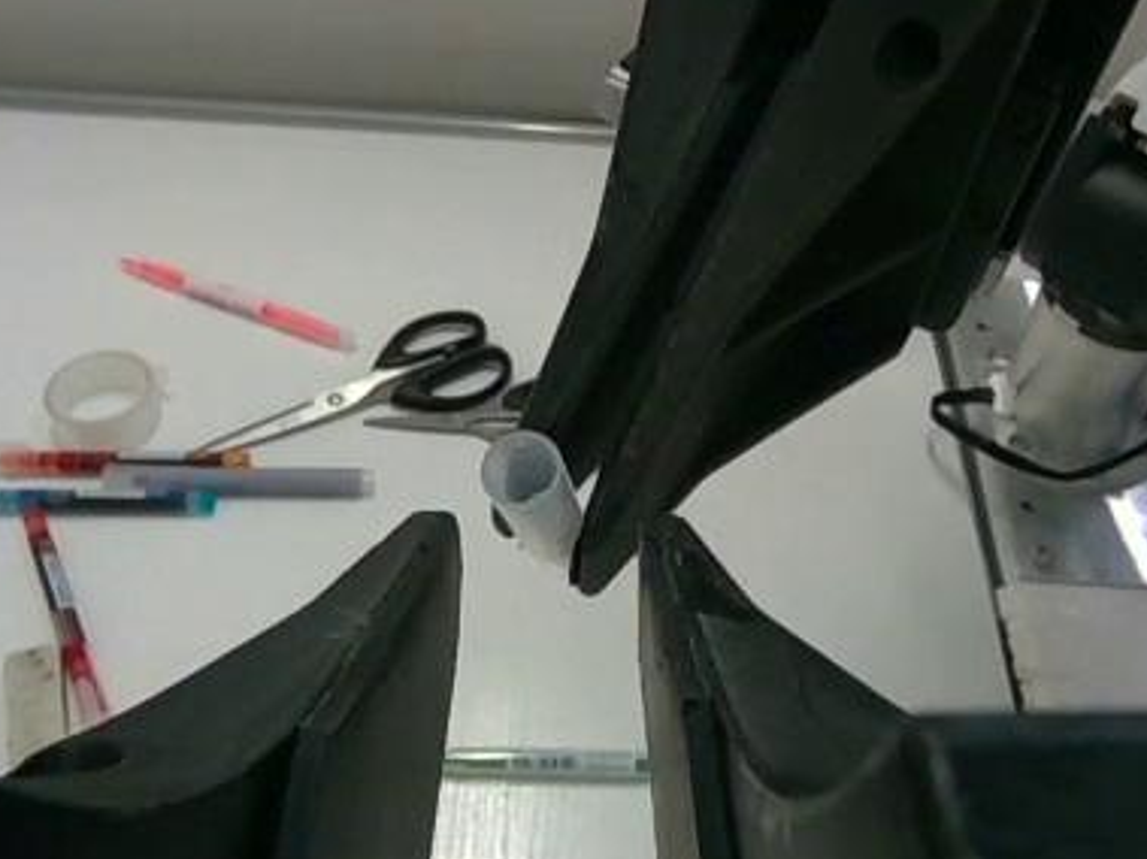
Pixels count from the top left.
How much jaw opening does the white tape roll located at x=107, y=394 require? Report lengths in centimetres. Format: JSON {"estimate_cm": 5.4}
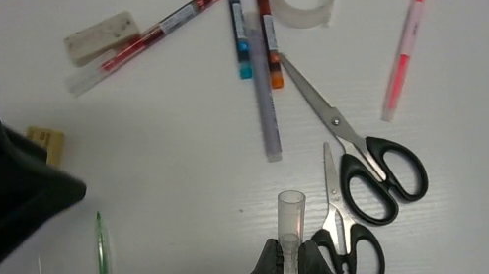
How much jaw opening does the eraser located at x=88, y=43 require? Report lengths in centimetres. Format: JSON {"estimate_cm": 2.2}
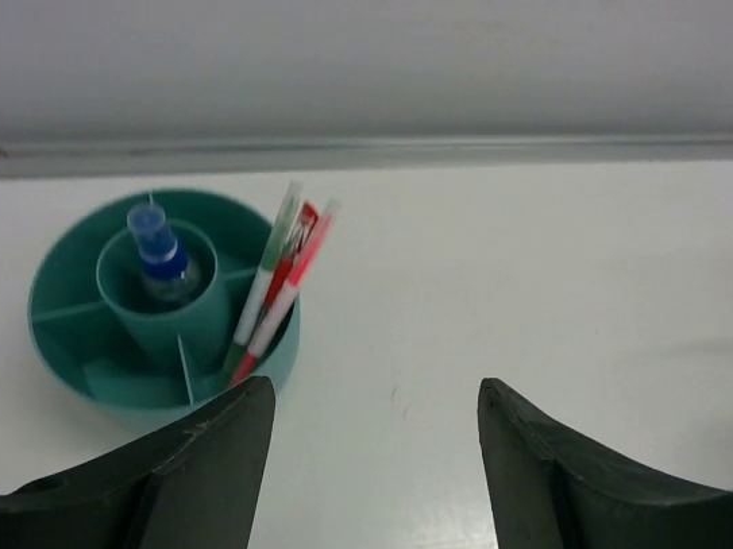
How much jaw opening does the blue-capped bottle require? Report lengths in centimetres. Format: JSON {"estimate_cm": 2.2}
